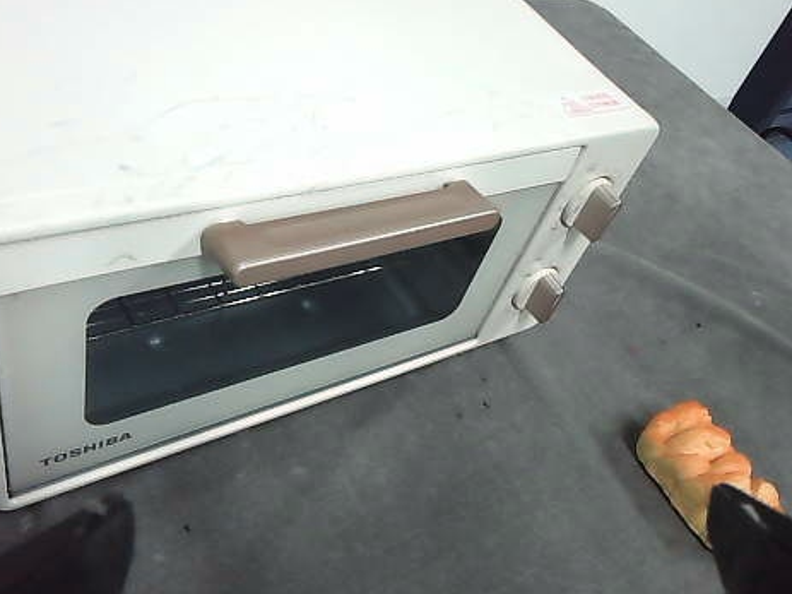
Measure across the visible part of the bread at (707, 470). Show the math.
Physical span ≈ 5.6 cm
Edges: (669, 501), (736, 447)
Span in pixels = sqrt((736 - 669)^2 + (501 - 447)^2) = 86 px
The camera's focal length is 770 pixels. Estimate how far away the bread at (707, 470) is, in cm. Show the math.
Distance from the camera = focal length * physical span / span in pixels = 770 * 5.6 / 86 = 50.1 cm
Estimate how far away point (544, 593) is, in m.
0.453
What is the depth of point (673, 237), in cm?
75.6
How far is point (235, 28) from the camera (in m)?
0.360
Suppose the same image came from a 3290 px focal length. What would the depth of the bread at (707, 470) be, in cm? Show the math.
Distance from the camera = focal length * physical span / span in pixels = 3290 * 5.6 / 86 = 214.2 cm
